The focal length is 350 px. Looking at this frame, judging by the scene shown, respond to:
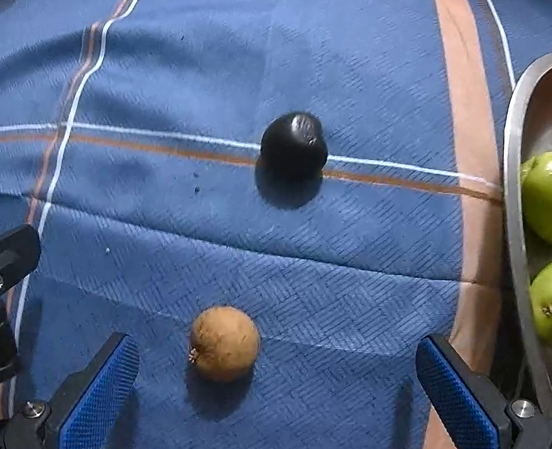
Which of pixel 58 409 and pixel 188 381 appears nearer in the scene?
pixel 58 409

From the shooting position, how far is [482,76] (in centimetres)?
14.9

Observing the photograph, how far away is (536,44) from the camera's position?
0.16 m

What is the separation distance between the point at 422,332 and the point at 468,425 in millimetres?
56

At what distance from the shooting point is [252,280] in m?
0.13

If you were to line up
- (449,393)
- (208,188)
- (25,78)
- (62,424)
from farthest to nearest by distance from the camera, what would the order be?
1. (25,78)
2. (208,188)
3. (449,393)
4. (62,424)

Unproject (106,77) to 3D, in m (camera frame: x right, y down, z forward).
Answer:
(-0.093, -0.082, 0.161)

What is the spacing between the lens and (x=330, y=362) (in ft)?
0.40

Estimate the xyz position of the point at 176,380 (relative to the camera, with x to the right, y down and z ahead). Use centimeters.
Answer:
(-3.9, 6.2, 12.2)

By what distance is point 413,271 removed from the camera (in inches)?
5.08

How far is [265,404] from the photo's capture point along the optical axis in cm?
11.9

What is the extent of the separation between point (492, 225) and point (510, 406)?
0.290 ft

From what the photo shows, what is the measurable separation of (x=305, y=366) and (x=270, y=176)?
0.08 metres

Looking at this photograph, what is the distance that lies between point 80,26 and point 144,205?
144 millimetres

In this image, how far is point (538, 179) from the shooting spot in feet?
0.36

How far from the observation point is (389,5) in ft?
0.53

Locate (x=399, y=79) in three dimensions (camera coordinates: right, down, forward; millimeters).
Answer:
(60, -71, 149)

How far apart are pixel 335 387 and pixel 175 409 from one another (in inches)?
2.53

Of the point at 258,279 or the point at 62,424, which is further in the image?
the point at 258,279

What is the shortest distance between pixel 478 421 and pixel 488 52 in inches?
7.43

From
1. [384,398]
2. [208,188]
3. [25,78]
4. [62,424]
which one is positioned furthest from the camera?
[25,78]

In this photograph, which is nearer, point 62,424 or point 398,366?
point 62,424

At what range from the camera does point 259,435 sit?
0.12 m
